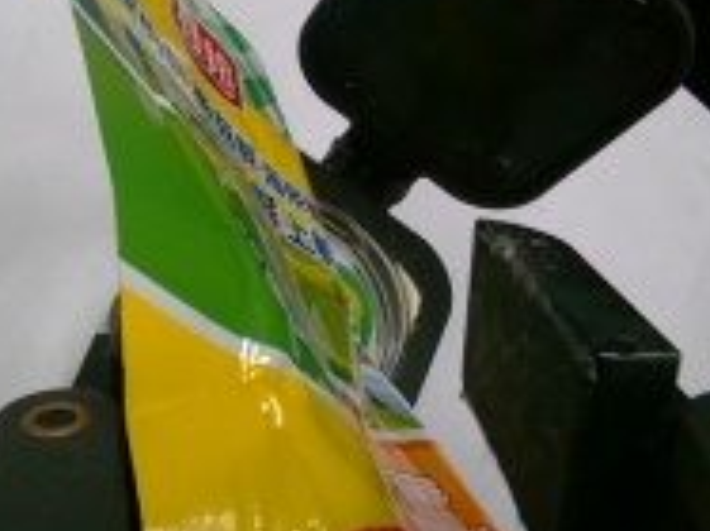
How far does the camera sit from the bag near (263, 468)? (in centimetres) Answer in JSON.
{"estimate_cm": 7.5}
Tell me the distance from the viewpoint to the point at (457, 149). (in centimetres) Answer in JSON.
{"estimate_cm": 21.2}
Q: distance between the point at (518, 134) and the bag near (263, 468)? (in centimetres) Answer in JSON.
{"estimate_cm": 14.5}
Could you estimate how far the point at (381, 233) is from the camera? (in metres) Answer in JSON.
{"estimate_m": 0.217}
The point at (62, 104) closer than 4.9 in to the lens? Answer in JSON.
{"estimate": false}
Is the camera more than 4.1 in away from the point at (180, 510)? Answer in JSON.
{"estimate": false}
